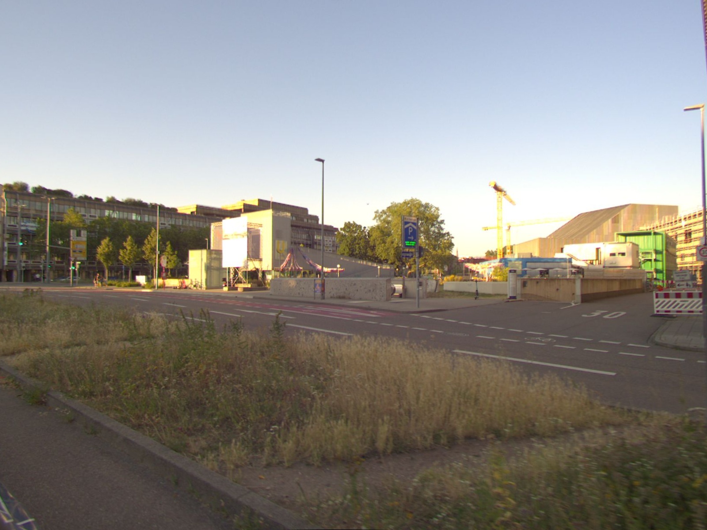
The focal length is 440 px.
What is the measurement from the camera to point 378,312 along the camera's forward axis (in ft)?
63.1

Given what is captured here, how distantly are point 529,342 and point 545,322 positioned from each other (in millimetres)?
5857

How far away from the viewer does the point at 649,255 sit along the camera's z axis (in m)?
68.7

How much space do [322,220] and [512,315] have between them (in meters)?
13.4

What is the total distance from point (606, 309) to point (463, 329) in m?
12.3

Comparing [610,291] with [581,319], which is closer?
[581,319]

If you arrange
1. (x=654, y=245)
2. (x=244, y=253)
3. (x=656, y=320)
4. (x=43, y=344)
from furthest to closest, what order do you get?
(x=654, y=245) → (x=244, y=253) → (x=656, y=320) → (x=43, y=344)

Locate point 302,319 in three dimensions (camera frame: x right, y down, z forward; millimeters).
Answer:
(-1802, 1856, 15594)

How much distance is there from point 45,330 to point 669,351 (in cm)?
1331

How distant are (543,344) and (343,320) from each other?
22.5 ft

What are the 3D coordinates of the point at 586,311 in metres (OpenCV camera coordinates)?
(10.85, 2.09, 20.94)

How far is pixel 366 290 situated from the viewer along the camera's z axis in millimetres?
29571

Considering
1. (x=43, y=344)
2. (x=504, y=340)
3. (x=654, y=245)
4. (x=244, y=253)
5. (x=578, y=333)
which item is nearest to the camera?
(x=43, y=344)

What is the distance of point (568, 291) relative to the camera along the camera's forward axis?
38.9 meters

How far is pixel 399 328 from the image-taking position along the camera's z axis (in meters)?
13.3

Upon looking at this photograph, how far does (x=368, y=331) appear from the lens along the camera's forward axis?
12247mm

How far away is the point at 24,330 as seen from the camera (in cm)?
853

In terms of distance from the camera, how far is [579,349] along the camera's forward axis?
33.1ft

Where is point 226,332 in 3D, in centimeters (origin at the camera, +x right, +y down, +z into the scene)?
(-321, 166, 1111)

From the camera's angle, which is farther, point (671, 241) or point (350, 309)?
point (671, 241)

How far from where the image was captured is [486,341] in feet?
36.2

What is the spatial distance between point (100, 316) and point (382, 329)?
7.46 meters
